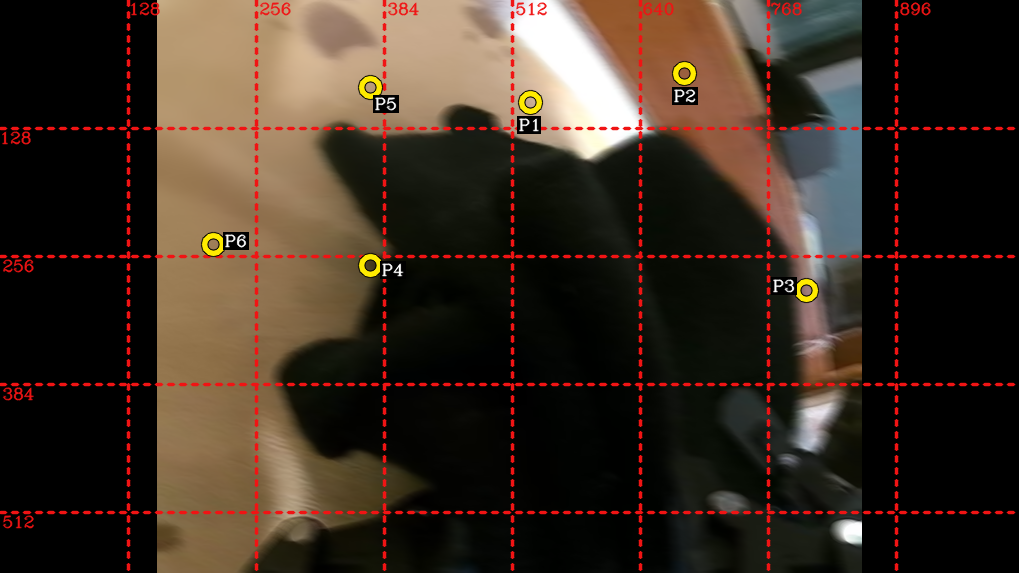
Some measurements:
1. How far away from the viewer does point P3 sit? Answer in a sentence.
The distance between the lens and point P3 is 562 millimeters.
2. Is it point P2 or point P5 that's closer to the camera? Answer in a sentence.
Looking at point P2 and point P5, the camera sits closer to point P5.
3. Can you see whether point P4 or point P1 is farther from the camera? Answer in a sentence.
Comparing how far point P4 and point P1 are from the camera, the farther is point P1.
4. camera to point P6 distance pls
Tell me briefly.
The camera is separated from point P6 by 109 millimeters.
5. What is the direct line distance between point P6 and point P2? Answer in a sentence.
A string stretched from point P6 to point P2 would measure 382 millimeters.
